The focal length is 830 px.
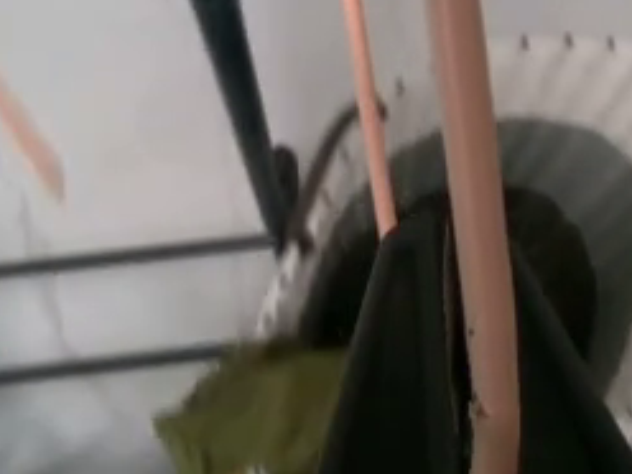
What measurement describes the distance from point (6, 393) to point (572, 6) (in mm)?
965

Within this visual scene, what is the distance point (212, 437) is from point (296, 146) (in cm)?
63.1

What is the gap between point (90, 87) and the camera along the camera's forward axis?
1206mm

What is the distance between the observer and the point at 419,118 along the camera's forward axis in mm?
780

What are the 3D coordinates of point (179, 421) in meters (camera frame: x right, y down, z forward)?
(-0.099, 0.135, 0.607)

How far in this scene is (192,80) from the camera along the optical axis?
120.4 cm

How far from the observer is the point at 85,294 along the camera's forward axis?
1.123 m

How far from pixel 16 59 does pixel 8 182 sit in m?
0.184

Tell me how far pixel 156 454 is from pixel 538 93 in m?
0.655

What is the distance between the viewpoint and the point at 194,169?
1.168 m

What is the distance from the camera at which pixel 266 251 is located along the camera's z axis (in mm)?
1128

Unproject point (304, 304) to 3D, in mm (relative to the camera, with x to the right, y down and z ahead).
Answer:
(-9, 57, 701)

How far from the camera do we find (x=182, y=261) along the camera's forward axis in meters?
1.128

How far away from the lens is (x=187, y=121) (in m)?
1.188

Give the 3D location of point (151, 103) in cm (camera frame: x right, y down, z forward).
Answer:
(-23.1, -19.0, 119.7)

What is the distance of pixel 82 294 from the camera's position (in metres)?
1.123
